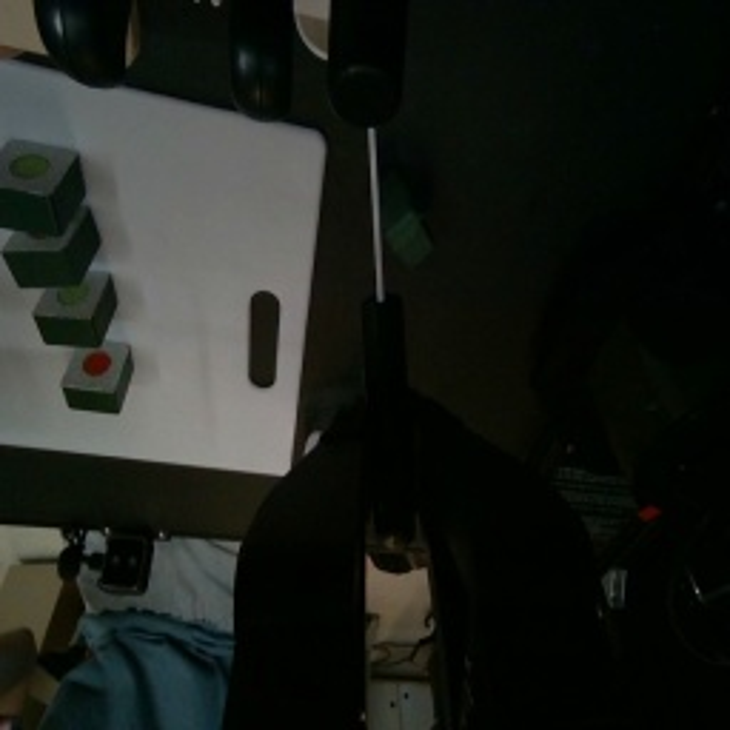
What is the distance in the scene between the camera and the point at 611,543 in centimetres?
53.5

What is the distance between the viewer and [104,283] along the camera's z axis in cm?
30.0

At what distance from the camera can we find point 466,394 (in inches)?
15.62

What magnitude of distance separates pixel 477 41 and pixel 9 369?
39.0 centimetres

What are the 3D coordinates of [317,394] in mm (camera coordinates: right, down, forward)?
(-43, 21, 389)

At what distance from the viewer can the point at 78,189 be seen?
261 millimetres

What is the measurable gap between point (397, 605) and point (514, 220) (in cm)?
212.8

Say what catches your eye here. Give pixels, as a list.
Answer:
- blade [380,260]

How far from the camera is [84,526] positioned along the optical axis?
19.91 inches

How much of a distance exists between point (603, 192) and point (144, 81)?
0.920ft

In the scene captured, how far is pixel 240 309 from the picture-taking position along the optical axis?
0.330 meters

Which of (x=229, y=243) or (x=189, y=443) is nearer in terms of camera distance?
(x=229, y=243)

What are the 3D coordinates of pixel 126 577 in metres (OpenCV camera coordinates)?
(-0.263, 0.176, 0.484)

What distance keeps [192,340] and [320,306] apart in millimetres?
103

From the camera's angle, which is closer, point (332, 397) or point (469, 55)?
point (469, 55)

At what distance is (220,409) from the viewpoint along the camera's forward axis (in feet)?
1.286

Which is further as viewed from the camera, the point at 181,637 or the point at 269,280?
the point at 181,637

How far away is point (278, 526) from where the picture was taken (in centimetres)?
8.1
